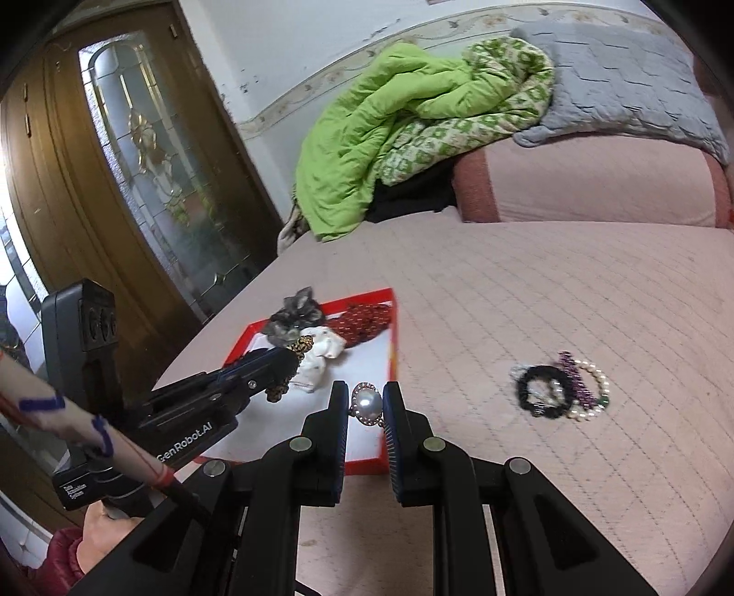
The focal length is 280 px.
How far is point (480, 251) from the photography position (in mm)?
467

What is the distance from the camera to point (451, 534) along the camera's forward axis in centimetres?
4.3

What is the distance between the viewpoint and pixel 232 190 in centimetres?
103.2

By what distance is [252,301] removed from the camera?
2.154ft

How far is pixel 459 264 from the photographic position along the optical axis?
456 mm

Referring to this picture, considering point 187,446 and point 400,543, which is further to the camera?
point 400,543

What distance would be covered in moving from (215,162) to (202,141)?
0.407 ft

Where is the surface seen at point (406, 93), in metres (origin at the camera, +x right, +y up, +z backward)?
(0.110, 0.553, -0.529)

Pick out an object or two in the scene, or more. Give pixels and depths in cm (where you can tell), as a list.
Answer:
- pearl brooch (367, 404): 12.3 cm
- wooden door (115, 184)
- tray (390, 362)

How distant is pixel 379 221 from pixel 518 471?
72.4cm

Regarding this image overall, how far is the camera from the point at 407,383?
0.299m

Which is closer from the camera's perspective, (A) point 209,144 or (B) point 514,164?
(B) point 514,164

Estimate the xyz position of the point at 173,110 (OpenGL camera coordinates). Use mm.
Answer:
(-783, 856, -724)

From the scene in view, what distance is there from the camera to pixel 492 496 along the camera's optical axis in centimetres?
6.1

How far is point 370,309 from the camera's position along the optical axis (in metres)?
0.373

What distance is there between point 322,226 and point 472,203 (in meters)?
0.402

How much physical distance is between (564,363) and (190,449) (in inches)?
11.44

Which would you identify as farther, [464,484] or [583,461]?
[583,461]
